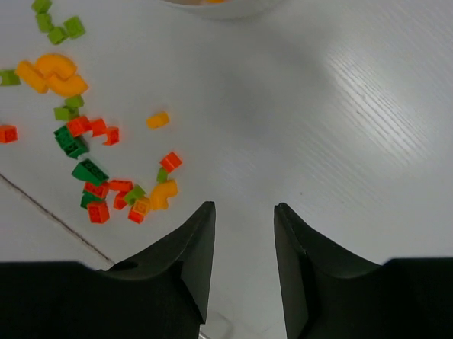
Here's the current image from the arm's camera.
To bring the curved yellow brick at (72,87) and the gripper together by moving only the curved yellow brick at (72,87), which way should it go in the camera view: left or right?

right

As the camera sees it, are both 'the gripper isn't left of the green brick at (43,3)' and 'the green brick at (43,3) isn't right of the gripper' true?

yes

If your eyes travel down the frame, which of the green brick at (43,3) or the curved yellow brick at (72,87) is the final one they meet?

the curved yellow brick

